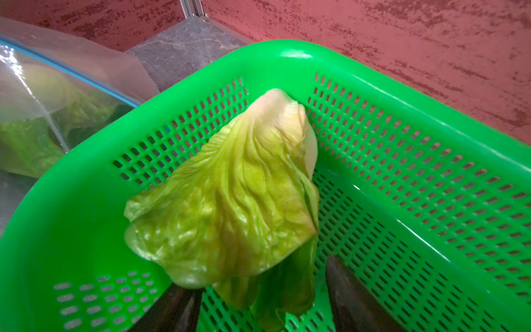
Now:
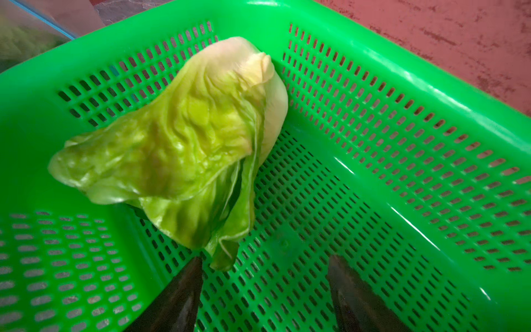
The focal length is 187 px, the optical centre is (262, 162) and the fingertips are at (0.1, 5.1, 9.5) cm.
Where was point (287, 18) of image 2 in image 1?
[313, 68]
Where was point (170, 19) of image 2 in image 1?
[207, 82]
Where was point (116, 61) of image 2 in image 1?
[161, 127]
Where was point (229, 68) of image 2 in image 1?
[271, 125]
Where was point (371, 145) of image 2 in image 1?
[396, 179]
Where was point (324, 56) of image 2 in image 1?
[348, 101]
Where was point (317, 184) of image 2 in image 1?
[350, 223]
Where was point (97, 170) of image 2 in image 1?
[171, 243]
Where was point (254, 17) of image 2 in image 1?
[281, 67]
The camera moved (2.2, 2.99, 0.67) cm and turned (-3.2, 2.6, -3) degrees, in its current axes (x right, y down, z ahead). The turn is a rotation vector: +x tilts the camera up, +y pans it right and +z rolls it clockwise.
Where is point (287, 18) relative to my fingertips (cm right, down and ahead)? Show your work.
Match in image 1: (313, 68)
Lens distortion: small
Without the rotation = (313, 68) rotated by (3.2, -2.6, 3) degrees = (311, 58)
Shift in y = 58 − 18 = 40 px
Pixels from centre = 58 − 162 = -104 px
Depth = (focal length × move down − pixels from centre × move ahead) ÷ shift = (187 × 2.99 − (-104) × 0.67) ÷ 40 = (559.13 − (-69.68)) ÷ 40 = 628.81 ÷ 40 = 15.7 cm
Right of the camera ≈ 2.1 cm
Down from the camera ≈ -11.3 cm
Offset = (right, down, depth) − fingertips = (2.1, -11.3, 15.7) − (0.1, 5.1, 9.5) = (2.0, -16.4, 6.2) cm
If I closed now, would that point be between the fingertips? no
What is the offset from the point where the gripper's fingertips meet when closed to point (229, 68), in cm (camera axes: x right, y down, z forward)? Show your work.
Match in image 1: (271, 125)
Lens distortion: small, but non-square pixels can throw off triangulation
Depth ≈ 12.5 cm
Right of the camera ≈ -2.2 cm
Down from the camera ≈ -5.9 cm
Offset = (right, down, depth) − fingertips = (-2.2, -5.9, 12.5) − (0.1, 5.1, 9.5) = (-2.3, -11.0, 3.0) cm
If I closed now, would that point be between the fingertips? no
